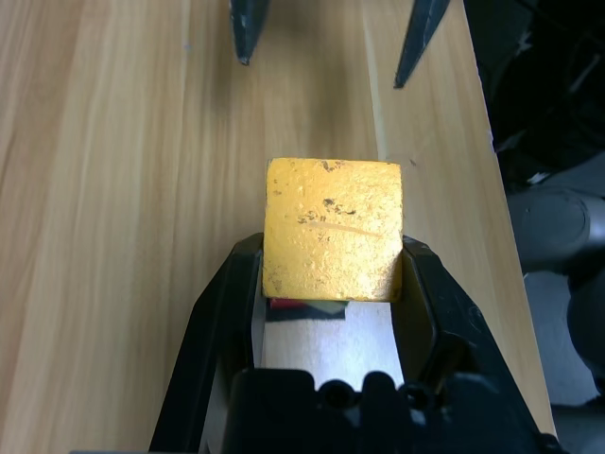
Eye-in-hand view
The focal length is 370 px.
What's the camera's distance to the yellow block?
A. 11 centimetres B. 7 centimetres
A
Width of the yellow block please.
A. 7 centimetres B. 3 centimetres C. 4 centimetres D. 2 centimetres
C
